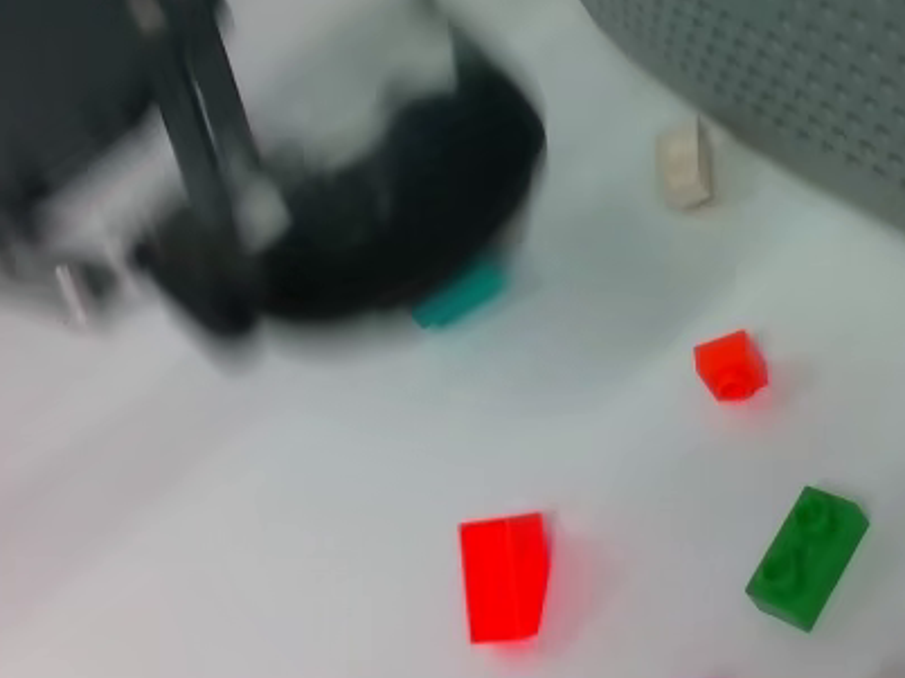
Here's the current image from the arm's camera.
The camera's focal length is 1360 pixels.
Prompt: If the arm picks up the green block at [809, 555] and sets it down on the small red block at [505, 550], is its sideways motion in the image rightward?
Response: No.

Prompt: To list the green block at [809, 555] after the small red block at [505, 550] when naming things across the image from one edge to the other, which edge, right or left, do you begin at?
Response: Left.

